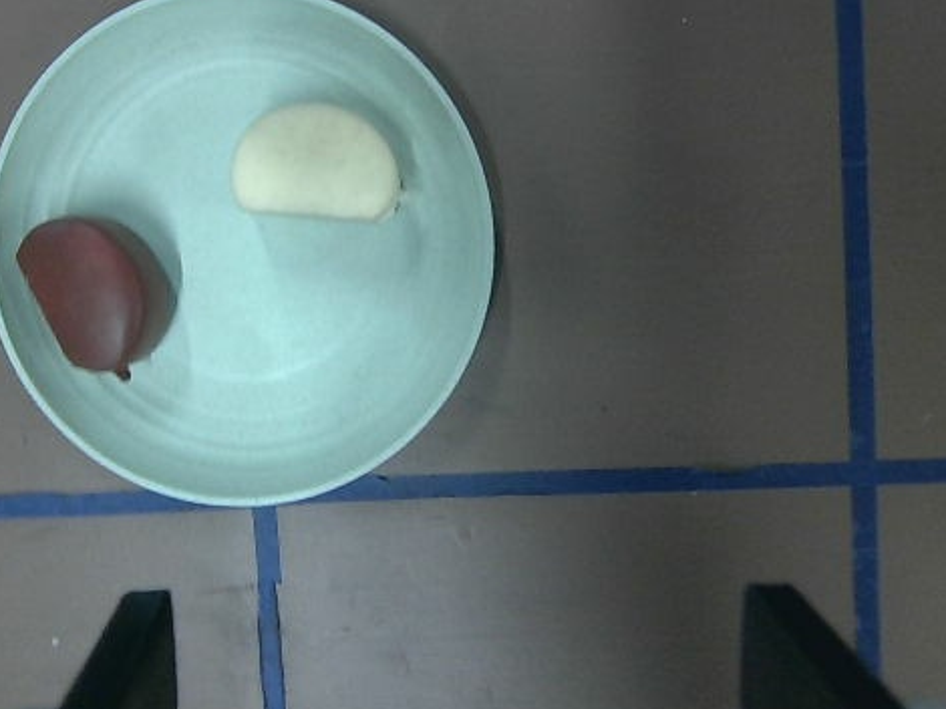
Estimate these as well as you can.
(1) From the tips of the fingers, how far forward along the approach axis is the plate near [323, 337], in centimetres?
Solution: Approximately 22.1 cm
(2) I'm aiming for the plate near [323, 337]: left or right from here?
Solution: Left
